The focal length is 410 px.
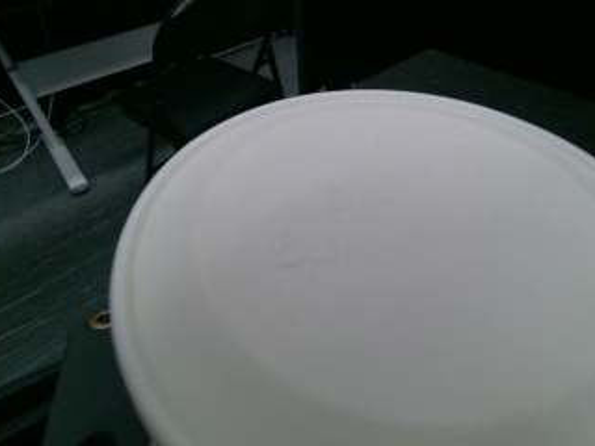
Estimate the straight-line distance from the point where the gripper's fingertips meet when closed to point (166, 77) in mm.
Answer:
1381

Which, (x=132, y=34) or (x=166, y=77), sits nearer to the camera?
(x=166, y=77)

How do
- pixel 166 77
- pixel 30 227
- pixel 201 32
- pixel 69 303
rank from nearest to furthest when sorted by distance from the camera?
pixel 69 303 → pixel 201 32 → pixel 166 77 → pixel 30 227

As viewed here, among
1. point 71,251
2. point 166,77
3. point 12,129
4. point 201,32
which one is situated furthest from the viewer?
point 12,129

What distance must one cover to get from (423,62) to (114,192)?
4.875 feet

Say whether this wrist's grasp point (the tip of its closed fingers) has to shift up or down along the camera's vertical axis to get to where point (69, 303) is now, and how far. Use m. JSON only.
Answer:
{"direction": "down", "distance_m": 0.035}

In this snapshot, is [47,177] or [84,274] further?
[47,177]

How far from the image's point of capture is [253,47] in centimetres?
251.0

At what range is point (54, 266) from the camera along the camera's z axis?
9.28 inches

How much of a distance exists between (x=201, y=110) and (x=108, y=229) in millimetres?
986

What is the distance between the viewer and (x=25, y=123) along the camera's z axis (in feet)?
6.189

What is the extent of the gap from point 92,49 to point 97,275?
5.892 feet

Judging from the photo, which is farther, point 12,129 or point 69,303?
point 12,129

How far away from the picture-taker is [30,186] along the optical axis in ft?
5.481

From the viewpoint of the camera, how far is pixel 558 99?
1.066 ft

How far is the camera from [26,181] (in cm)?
169.9

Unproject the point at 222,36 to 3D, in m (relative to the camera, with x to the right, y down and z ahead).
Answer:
(-0.193, -0.481, 1.043)

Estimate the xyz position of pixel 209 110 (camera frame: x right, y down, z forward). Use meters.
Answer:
(-0.252, -0.323, 1.167)

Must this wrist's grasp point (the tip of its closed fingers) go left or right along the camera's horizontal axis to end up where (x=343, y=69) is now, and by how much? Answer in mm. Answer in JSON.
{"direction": "right", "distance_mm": 133}

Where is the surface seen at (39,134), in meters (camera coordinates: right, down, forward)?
(-1.210, -0.416, 1.932)

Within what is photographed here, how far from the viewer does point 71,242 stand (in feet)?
0.814

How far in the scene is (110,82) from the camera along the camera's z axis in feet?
6.873

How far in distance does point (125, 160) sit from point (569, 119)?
1740 millimetres

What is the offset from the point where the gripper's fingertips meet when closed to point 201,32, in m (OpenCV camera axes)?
(-0.241, -0.462, 0.855)

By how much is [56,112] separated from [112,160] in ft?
1.455

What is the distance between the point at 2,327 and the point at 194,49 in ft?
3.065

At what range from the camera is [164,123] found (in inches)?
44.91
